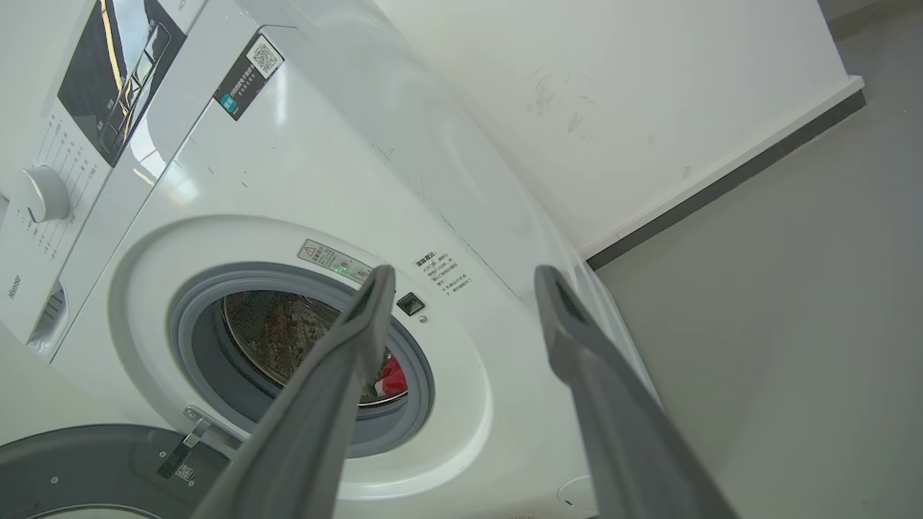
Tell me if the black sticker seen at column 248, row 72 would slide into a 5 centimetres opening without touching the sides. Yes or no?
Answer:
yes
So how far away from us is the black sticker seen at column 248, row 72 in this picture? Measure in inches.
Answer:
10.4 inches
